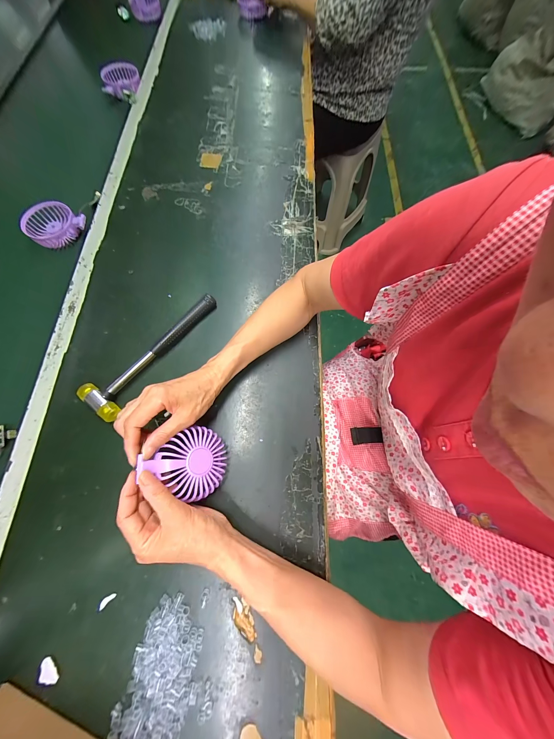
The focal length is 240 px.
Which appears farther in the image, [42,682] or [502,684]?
[42,682]

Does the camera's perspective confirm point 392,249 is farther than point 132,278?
No

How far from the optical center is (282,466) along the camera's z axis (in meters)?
0.34

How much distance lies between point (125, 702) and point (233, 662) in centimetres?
11.5

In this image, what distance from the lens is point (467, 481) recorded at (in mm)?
201

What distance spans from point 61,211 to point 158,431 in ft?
1.70

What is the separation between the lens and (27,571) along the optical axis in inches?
11.44

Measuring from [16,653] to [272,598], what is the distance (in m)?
0.30

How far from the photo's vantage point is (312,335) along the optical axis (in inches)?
16.14

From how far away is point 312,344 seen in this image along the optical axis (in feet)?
1.33

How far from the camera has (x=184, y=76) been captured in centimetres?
69.1

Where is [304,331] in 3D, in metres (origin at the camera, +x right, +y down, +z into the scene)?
(0.046, -0.064, 0.411)

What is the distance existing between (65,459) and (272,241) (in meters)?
0.49

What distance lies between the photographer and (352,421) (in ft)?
1.35

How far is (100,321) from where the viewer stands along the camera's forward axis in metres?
0.40

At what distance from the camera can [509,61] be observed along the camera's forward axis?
4.784ft

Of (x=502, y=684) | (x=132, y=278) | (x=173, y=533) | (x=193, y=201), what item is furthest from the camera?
(x=193, y=201)

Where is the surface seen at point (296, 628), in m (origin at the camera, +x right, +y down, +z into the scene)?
(0.019, 0.257, 0.241)

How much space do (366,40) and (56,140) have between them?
883 mm

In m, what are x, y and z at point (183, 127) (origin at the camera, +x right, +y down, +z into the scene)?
(-0.245, -0.635, 0.637)

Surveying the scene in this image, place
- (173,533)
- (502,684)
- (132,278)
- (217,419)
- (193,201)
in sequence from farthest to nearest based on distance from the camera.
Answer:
(193,201)
(132,278)
(217,419)
(173,533)
(502,684)

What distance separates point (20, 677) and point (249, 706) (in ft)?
0.82

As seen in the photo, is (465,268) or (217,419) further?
(217,419)
